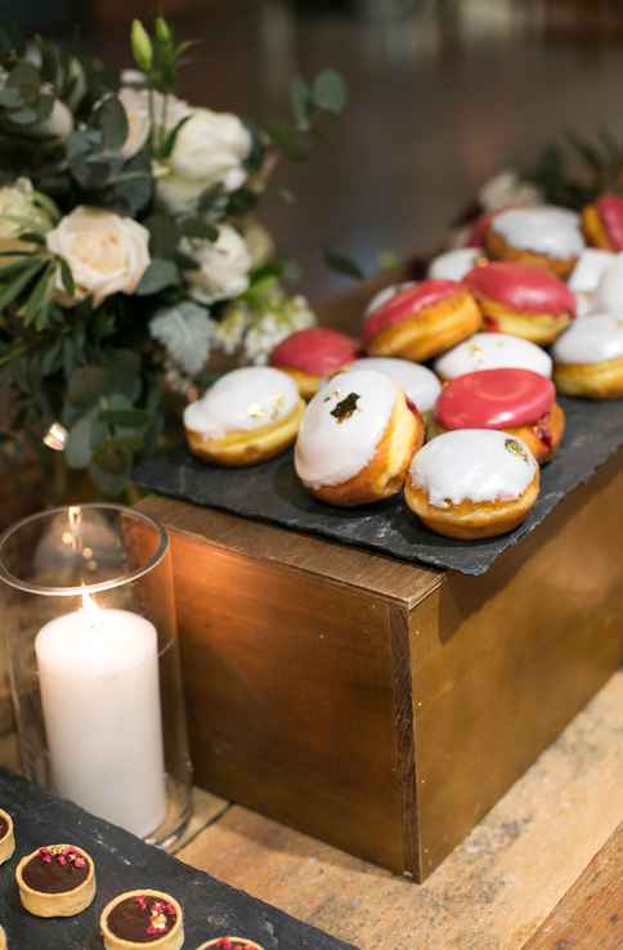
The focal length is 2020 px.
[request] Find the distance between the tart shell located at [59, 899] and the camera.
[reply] 3.6 feet.
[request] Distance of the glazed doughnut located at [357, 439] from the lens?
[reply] 4.0 feet.
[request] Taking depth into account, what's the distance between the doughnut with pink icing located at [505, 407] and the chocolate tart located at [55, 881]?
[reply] 1.3 feet.
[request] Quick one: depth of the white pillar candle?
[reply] 4.0 feet.
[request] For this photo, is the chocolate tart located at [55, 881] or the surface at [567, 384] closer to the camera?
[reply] The chocolate tart located at [55, 881].
